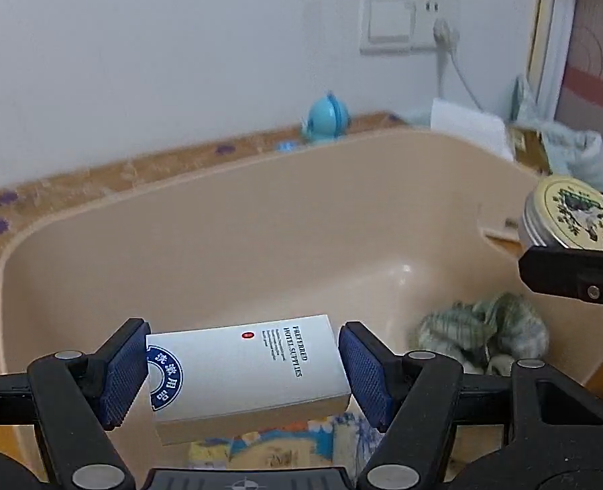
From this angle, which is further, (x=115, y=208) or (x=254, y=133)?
(x=254, y=133)

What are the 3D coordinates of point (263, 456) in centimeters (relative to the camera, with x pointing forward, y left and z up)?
(21.4, 1.5, -9.6)

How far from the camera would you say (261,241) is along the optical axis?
1.028 ft

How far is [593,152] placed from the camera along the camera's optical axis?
59.9 cm

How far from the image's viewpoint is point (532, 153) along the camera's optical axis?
44.2 centimetres

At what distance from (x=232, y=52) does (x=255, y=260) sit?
31.3cm

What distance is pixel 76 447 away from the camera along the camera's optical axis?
2.61 inches

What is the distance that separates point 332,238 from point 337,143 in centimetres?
6.9

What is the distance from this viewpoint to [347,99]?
2.121 feet

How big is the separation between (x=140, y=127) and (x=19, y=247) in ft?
1.13

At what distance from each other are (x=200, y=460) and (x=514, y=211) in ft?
0.79

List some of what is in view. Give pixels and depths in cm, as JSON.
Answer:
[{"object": "white rectangular card box", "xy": [248, 374], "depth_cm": 13.4}, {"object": "beige plastic tub", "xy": [221, 203], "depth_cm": 28.2}, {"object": "green checked cloth", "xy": [483, 333], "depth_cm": 27.9}]

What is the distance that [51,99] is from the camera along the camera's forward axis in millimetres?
452

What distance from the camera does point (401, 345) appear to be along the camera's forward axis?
0.33m

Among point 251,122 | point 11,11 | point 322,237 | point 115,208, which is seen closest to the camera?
point 115,208

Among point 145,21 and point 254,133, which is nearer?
point 145,21

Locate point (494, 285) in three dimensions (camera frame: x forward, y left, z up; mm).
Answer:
(334, -136, -30)

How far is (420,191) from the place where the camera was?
13.97 inches
